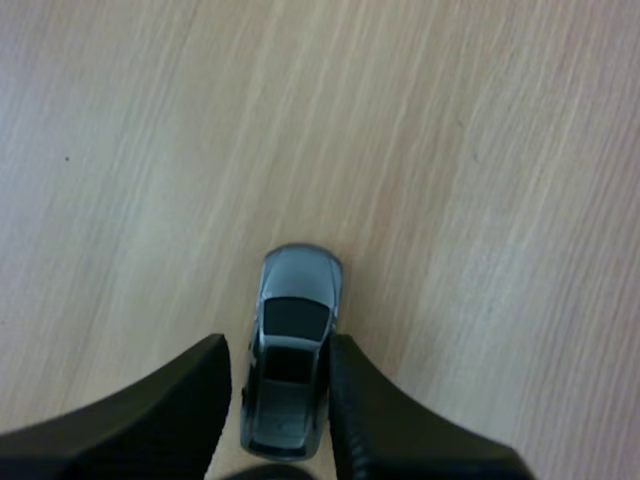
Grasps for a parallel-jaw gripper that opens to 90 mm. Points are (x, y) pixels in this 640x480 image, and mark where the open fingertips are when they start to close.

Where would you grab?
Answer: [[224, 333], [355, 354]]

